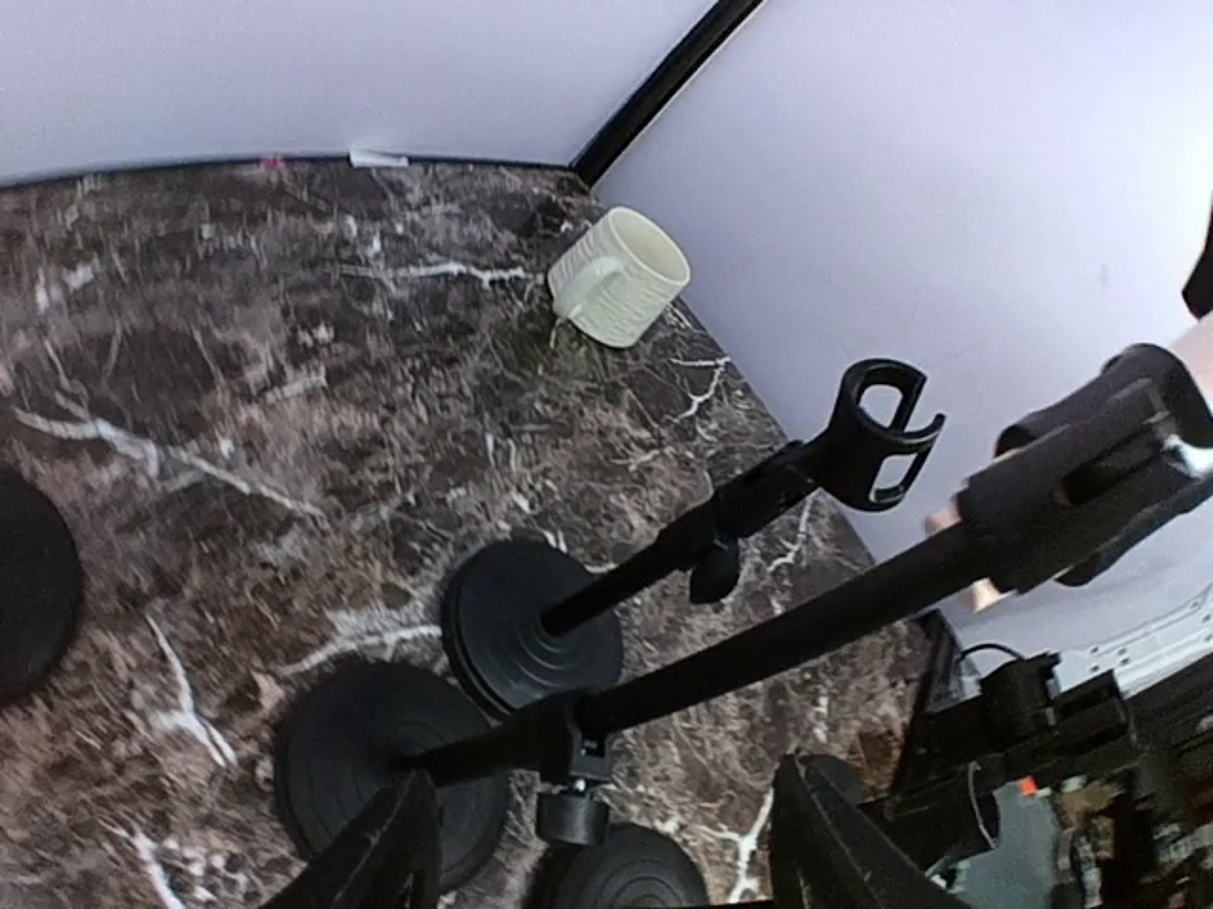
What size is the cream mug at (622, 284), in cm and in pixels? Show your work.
Physical span ~ 9.3 cm
Opposite edges: (576, 243), (658, 316)
Span in pixels = sqrt((658 - 576)**2 + (316 - 243)**2) = 110 px
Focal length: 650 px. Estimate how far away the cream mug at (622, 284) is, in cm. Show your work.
Distance = focal length * physical span / span in pixels = 650 * 9.3 / 110 = 55.0 cm
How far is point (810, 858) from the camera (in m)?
0.075
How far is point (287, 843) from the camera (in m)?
0.216
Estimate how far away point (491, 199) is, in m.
0.586
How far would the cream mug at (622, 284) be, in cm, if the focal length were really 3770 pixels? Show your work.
Distance = focal length * physical span / span in pixels = 3770 * 9.3 / 110 = 318.7 cm
